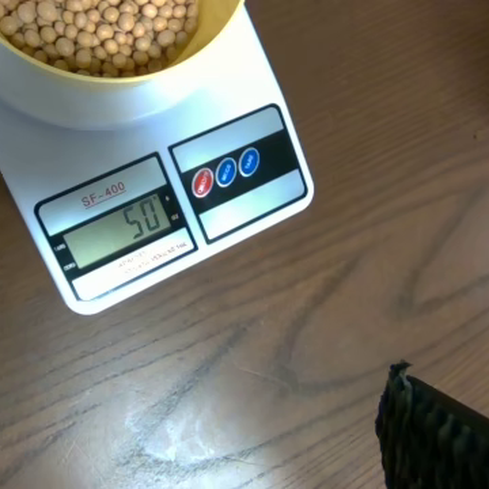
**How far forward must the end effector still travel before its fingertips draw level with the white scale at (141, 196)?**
Approximately 0.141 meters

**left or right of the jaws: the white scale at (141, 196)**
Left

